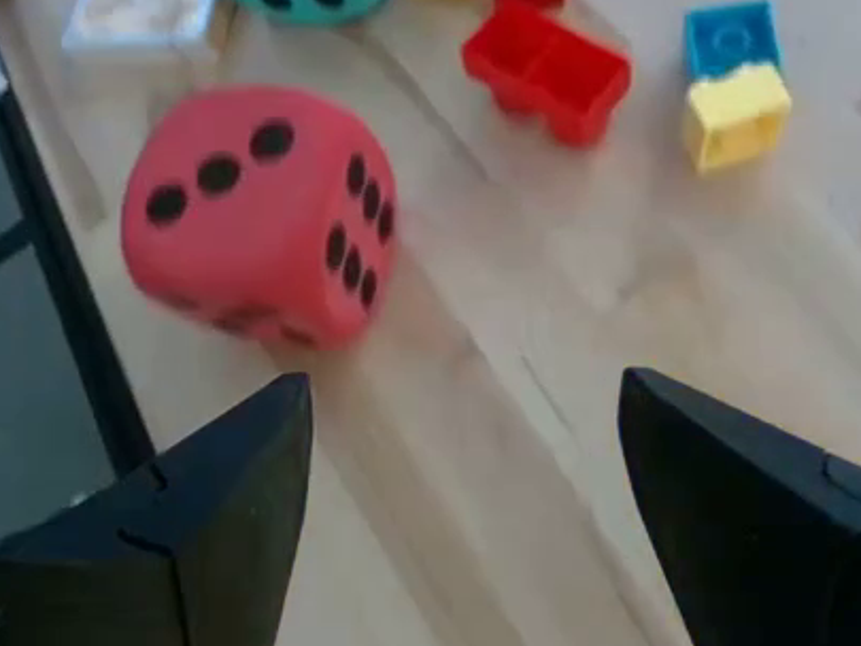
Input: A graduated filter darkens the photo progressively toward its bottom edge. Which of the small blue block @ (728,30) or the red-pink die @ (260,188) gets darkened more?
Output: the red-pink die
Input: Would shifting the red-pink die @ (260,188) a little to the right in the picture bring it closer to the small blue block @ (728,30) there?
Output: yes
Input: If this photo were printed on clear film and viewed from the back, would the small blue block @ (728,30) be on the left or right of the red-pink die @ (260,188)?
Output: left
